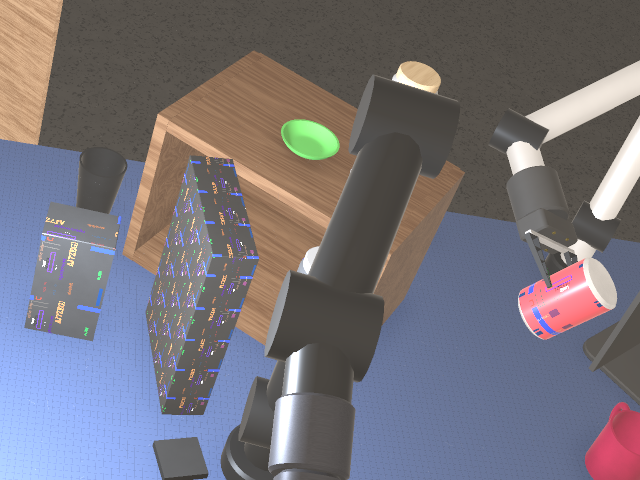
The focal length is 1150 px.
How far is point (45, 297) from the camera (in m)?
1.441
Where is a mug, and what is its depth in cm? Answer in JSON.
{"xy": [611, 452], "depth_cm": 154.2}
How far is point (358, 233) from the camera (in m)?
1.018
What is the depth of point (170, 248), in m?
1.449
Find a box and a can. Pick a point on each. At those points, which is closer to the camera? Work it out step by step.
Box: at (199, 285), depth ≈ 130.9 cm
Can: at (567, 298), depth ≈ 147.6 cm
Comparison: 130.9 < 147.6
Answer: box
